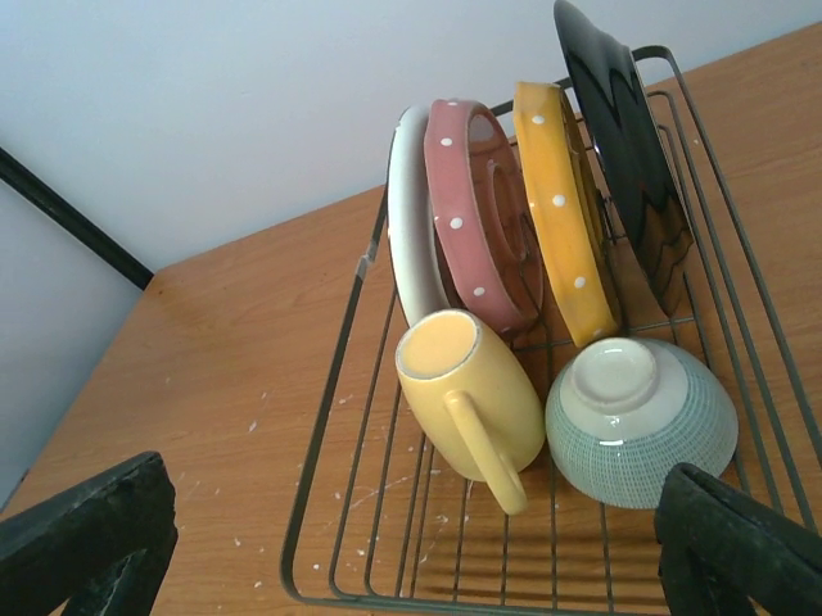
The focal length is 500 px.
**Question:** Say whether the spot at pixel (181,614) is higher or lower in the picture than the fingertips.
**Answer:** lower

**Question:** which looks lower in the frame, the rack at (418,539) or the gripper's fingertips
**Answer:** the rack at (418,539)

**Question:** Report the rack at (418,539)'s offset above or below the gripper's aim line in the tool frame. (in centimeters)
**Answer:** down 24.3 cm

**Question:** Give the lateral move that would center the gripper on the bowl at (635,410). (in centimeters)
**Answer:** right 11.8 cm

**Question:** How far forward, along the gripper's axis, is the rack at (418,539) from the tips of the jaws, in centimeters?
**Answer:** 17.1 cm

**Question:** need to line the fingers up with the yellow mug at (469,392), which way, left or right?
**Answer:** right

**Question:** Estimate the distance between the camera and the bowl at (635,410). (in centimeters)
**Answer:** 27.0 cm

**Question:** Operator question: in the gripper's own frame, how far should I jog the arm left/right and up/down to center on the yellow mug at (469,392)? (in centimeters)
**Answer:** right 2.9 cm and down 10.2 cm

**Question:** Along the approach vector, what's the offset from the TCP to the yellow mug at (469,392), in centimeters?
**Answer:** 16.0 cm

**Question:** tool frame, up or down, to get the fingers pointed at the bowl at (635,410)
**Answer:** down

